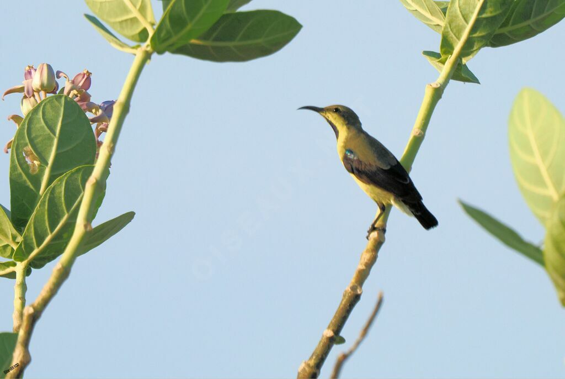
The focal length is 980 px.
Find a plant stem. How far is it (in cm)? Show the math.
Pixel: (19, 294)
Edges: (16, 332), (22, 262)
Span in the image = √((22 − 16)² + (332 − 262)²) = 70 px
Actual span ≈ 4.3 cm
Distance = focal length × actual span / span in the image = 980 × 4.3 / 70 = 60.2 cm
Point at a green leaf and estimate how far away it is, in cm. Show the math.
Pixel: (51, 151)
Edges: (12, 221), (75, 101)
Span in the image = √((75 − 12)² + (221 − 101)²) = 136 px
Actual span ≈ 8.7 cm
Distance = focal length × actual span / span in the image = 980 × 8.7 / 136 = 62.7 cm
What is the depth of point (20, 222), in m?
0.632
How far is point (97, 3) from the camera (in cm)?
57.9
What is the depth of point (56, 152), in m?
0.628
